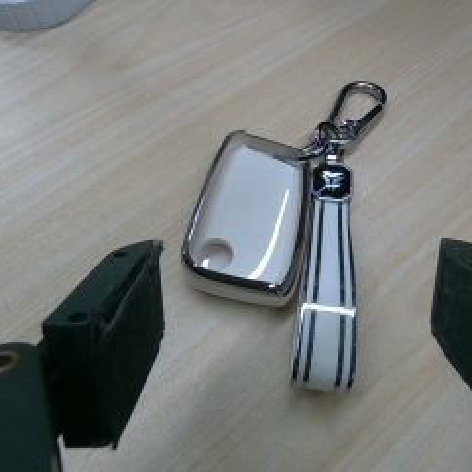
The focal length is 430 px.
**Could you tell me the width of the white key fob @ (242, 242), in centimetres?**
~4.1 centimetres

